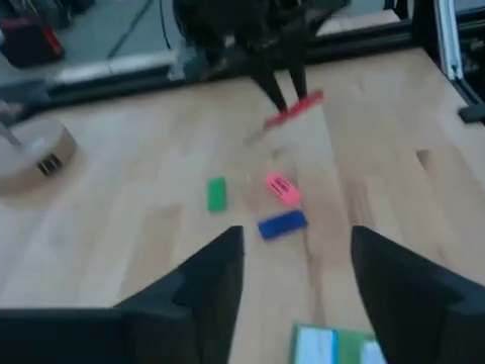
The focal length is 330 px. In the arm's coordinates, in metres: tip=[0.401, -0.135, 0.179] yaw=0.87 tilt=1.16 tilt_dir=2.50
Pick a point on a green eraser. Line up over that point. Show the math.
Green eraser: pixel (216, 182)
Spot straight below the gripper: below the picture
Error right in the picture ≈ -0.102 m
Error up in the picture ≈ 0.227 m
Picture right, in the arm's axes = (cos(yaw), sin(yaw)) = (cos(0.87), sin(0.87)) = (0.645, 0.764)
Picture up, in the arm's axes = (-sin(yaw), cos(yaw)) = (-0.764, 0.645)
Move = error right * picture right + error up * picture up = -0.102 * (0.645, 0.764) + 0.227 * (-0.764, 0.645) = (-0.239, 0.068) m
Target = tip + move = (0.401, -0.135) + (-0.239, 0.068) = (0.162, -0.067) m
Length of the move = sqrt((-0.239)^2 + 0.068^2) = 0.248 m
Lined up to begin with (within 0.02 m)? 0.248 >= 0.02, so no
